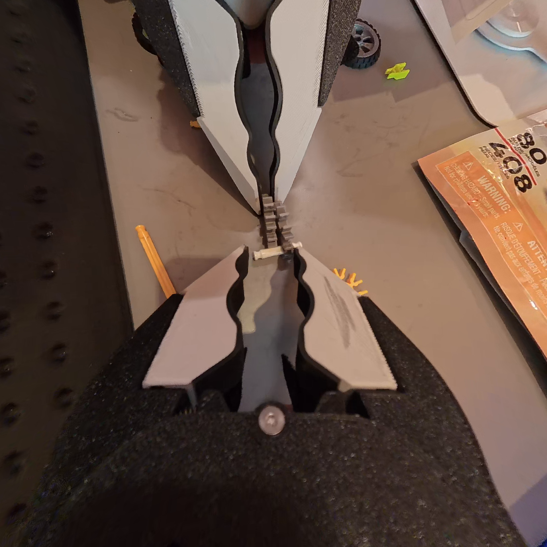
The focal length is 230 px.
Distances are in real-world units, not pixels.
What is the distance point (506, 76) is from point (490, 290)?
0.685 feet

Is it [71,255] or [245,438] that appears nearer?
[245,438]

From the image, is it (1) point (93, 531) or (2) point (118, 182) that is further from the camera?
(2) point (118, 182)

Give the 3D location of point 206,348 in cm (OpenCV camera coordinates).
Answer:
(-2.1, 2.4, 7.2)

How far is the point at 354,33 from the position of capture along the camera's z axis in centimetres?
19.8

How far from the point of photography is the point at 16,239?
0.397ft

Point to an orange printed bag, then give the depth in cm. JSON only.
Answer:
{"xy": [503, 213], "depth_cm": 16.9}

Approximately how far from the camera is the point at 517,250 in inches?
6.47

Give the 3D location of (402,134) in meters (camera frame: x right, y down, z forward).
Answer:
(0.108, -0.116, 0.191)

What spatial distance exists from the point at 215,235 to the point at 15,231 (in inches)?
4.07

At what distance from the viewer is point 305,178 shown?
173 mm

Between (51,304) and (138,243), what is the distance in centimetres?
5.4

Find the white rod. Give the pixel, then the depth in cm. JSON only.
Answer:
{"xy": [266, 254], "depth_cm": 15.0}

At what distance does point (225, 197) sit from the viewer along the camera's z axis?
0.532ft

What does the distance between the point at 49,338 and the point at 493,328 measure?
0.278 meters

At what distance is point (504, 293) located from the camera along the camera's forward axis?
162 millimetres

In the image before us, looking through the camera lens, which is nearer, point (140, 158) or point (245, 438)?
point (245, 438)

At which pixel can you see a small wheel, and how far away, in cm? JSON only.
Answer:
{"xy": [362, 44], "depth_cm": 19.7}

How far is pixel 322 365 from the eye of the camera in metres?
0.068

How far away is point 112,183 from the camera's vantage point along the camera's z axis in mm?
154
